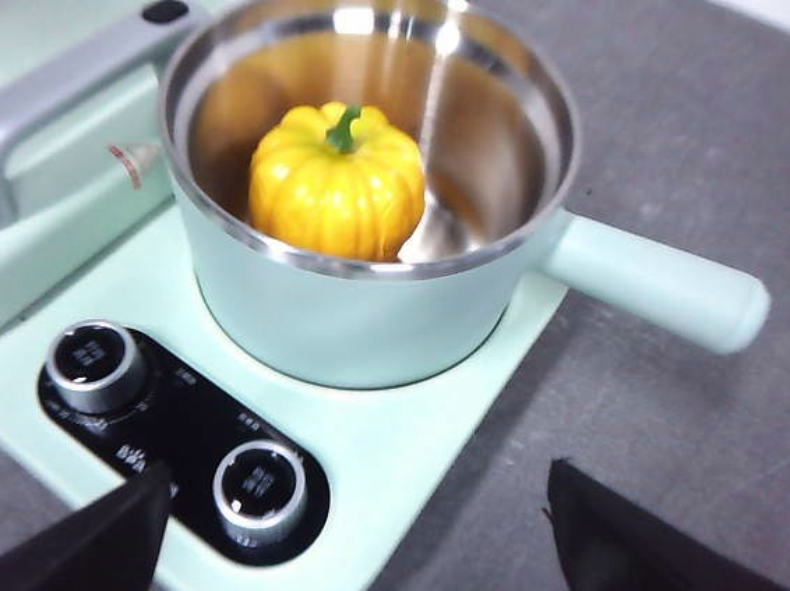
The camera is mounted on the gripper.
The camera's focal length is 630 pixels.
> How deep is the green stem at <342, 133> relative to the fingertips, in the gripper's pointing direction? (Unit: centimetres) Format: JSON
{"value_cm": 17.4}
